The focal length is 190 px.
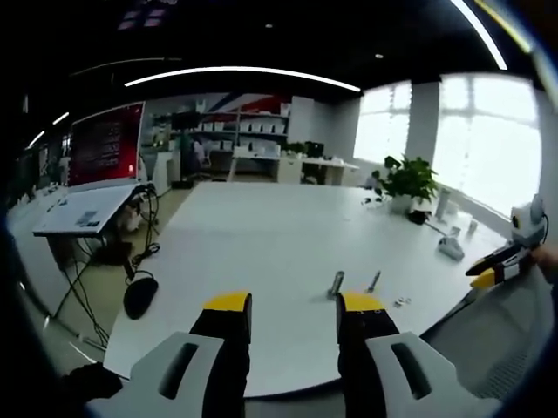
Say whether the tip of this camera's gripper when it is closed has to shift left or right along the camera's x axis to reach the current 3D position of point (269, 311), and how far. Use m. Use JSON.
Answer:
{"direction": "left", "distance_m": 0.037}

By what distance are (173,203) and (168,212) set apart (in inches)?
15.78

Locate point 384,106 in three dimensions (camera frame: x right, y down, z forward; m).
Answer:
(2.008, -2.245, 3.081)

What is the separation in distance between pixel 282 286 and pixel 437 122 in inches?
121.11

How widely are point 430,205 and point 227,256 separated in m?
1.296

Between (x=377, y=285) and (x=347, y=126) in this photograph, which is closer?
(x=377, y=285)

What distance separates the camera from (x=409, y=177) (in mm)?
886

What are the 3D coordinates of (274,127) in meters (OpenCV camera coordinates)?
(-0.482, -2.547, 5.134)

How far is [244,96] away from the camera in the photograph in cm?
479.4

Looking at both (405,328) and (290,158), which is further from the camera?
(290,158)

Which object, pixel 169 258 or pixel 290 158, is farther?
pixel 290 158

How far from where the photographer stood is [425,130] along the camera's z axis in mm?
2126

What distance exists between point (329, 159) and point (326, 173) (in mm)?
331

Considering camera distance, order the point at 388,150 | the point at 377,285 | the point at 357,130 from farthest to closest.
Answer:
the point at 357,130
the point at 388,150
the point at 377,285

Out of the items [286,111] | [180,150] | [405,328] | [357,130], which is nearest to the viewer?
[405,328]

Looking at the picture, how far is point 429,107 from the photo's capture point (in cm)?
194.9

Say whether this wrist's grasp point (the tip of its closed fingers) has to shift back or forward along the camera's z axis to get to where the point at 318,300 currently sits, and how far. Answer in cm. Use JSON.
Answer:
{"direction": "forward", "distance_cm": 23.8}

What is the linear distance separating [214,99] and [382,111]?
474.3 cm

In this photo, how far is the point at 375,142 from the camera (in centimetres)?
351.8

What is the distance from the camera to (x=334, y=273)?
45.2 cm

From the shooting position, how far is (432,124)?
198.0 cm

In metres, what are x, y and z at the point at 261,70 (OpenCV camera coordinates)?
(-0.672, -3.381, 3.399)

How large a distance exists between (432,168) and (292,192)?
239.8 cm

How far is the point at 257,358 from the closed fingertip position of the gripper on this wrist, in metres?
0.212

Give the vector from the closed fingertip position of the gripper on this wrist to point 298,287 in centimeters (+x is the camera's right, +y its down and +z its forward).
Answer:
(2.1, 12.0, 26.9)

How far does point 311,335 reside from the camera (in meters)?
0.276

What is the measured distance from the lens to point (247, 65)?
141.38 inches
